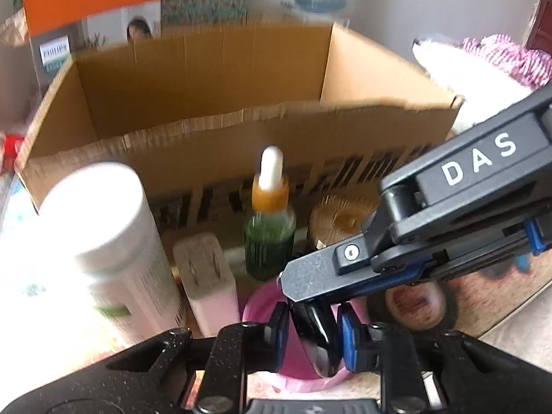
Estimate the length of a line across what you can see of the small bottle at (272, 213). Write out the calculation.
True span ≈ 2.7 cm
Endpoints: (251, 211), (295, 216)
Apparent span = √((295 − 251)² + (216 − 211)²) = 44 px
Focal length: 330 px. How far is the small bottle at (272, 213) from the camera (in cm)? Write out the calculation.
Distance from the camera = focal length × true span ÷ apparent span = 330 × 2.7 ÷ 44 = 20.3 cm
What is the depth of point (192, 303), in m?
0.164
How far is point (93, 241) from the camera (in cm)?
10.6
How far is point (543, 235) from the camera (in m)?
0.101
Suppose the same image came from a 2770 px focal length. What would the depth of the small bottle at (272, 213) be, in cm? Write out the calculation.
Distance from the camera = focal length × true span ÷ apparent span = 2770 × 2.7 ÷ 44 = 170.0 cm
